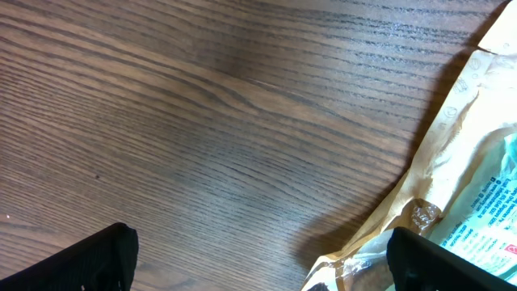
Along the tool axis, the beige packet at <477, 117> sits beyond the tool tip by 50 millimeters.
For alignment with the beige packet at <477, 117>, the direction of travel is right.
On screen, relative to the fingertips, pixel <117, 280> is lower.
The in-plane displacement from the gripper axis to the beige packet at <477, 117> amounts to 107 millimeters right and 29 millimeters up.
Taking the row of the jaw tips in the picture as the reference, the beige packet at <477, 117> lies above it.
